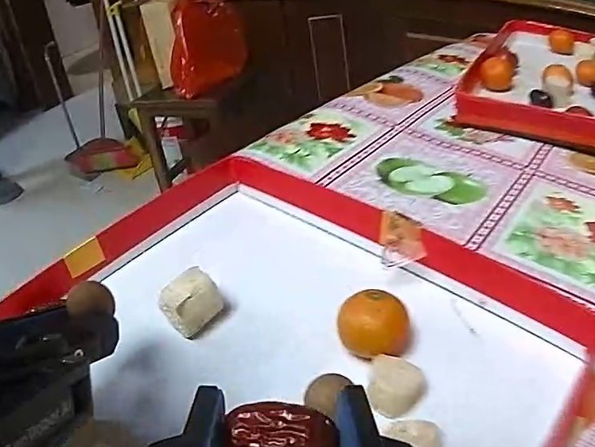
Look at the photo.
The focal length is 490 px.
If y grows downward from the top of the photo, does the orange near [372, 323] have a smaller y than the dark red date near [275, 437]? Answer in JSON.
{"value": "yes"}
Would it be accurate to say the dark red date is farther from the camera than the orange near [372, 323]? Answer in JSON.
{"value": "no"}
From the camera's view, does putting your hand on the left side of the dark red date and pushing move the dark red date toward the orange near [372, 323]? Answer in JSON.
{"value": "yes"}
If a pointer landed on the orange near [372, 323] when it was meant for the dark red date, which direction would correct it, right or left? Answer in JSON.
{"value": "left"}
